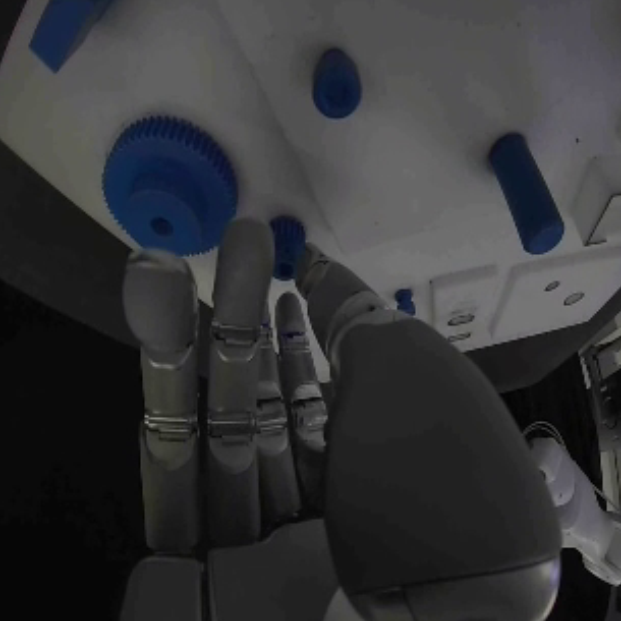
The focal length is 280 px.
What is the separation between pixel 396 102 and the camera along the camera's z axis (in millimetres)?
81

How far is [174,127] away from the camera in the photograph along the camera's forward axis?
9.3 cm

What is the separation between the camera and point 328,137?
93 millimetres

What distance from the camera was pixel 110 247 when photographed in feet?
0.496

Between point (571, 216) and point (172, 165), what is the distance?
8.64 inches

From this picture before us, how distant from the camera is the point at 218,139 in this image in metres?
0.104

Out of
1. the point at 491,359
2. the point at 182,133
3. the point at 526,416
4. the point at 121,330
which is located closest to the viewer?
the point at 182,133

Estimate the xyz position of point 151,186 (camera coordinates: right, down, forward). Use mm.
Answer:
(-63, -40, 97)

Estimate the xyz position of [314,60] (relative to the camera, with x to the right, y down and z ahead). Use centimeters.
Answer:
(-0.1, -6.1, 7.2)

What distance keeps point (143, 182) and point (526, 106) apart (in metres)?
0.148

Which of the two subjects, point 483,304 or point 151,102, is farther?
point 483,304

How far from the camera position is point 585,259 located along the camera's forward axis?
0.473 feet

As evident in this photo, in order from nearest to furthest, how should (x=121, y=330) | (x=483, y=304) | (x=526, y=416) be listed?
(x=483, y=304)
(x=121, y=330)
(x=526, y=416)

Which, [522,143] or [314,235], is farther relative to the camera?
[314,235]

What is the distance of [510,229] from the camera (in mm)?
138

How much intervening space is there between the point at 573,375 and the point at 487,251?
4.814ft

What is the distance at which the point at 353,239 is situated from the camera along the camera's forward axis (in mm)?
137

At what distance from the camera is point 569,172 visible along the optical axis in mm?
99

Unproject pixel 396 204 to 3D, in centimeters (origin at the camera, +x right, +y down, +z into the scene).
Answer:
(3.8, -3.9, 11.7)

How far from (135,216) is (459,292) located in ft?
0.669

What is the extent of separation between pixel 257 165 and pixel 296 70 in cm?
4.6

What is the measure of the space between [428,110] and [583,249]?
0.181 meters

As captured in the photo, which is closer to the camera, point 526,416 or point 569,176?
point 569,176
